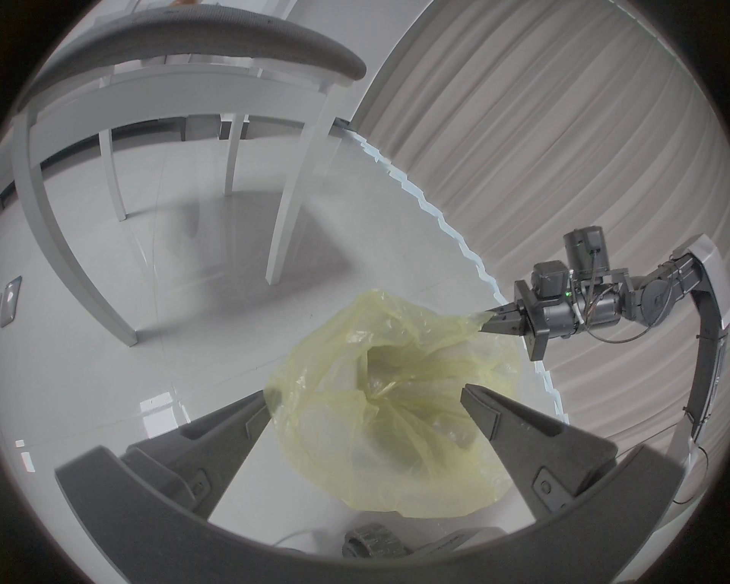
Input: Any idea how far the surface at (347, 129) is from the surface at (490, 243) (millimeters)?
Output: ~1704 millimeters
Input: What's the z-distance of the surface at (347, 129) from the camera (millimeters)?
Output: ~1603 millimeters
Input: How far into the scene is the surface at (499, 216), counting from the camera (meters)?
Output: ~1.021 meters
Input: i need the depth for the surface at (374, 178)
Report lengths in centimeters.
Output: ~114.3 centimeters
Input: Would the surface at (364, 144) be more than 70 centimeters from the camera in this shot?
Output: Yes
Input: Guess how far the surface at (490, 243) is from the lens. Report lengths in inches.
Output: ~44.5 inches
